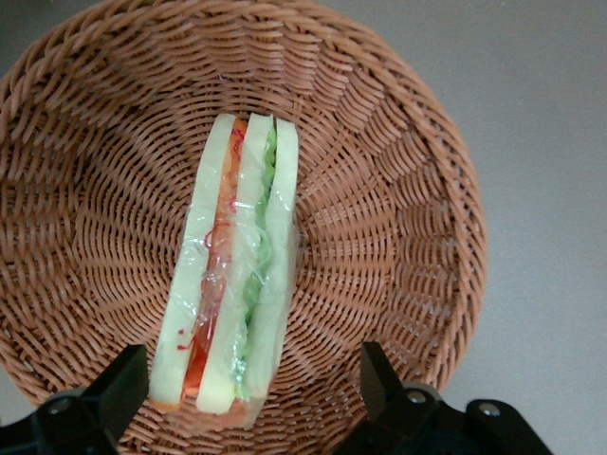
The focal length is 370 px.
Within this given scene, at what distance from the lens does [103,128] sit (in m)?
0.224

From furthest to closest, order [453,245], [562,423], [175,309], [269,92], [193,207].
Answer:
[562,423] → [269,92] → [453,245] → [193,207] → [175,309]

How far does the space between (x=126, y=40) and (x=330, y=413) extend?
9.96 inches

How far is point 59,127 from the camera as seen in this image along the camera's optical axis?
0.681 ft

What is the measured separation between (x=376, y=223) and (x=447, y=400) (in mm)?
156

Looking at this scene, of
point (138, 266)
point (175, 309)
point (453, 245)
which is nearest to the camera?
point (175, 309)

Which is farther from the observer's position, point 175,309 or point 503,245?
point 503,245

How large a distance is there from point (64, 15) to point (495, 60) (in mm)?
272

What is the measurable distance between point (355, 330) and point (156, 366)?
146 millimetres

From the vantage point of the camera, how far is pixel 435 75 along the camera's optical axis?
0.233 meters

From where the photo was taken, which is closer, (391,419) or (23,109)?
(391,419)

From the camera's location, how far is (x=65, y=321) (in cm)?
24.4

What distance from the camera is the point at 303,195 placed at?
9.19 inches

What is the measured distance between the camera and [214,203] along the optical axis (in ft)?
0.565

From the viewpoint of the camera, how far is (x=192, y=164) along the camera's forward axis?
23.0 cm

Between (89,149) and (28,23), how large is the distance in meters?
0.089

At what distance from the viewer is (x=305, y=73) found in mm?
203

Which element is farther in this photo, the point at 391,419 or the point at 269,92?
the point at 269,92

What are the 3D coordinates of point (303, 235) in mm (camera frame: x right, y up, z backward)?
(-1, -2, -240)

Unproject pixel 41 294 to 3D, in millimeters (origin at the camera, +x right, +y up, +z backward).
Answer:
(-170, -40, -234)

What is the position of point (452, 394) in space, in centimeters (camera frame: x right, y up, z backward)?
(11.2, -12.4, -27.9)

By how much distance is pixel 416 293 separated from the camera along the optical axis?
23.0 cm

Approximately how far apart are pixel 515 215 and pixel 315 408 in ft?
0.628
